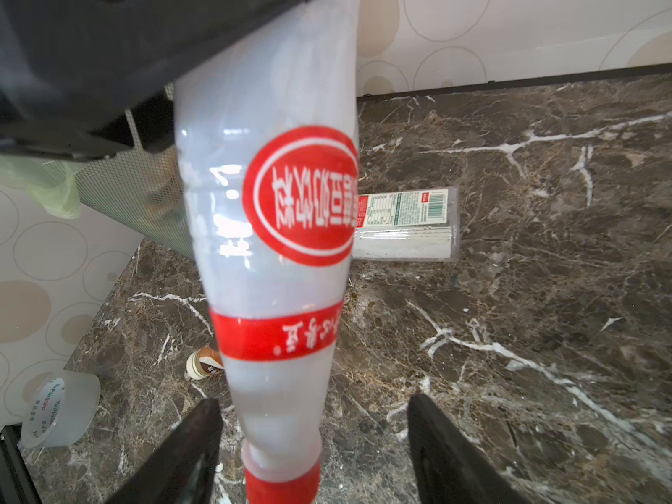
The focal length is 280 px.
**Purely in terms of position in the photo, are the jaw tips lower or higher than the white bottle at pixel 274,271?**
Lower.

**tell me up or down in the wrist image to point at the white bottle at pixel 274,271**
Up.

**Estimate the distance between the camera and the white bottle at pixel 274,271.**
~0.072 meters.

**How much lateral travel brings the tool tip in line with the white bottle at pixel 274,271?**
0.010 meters left.

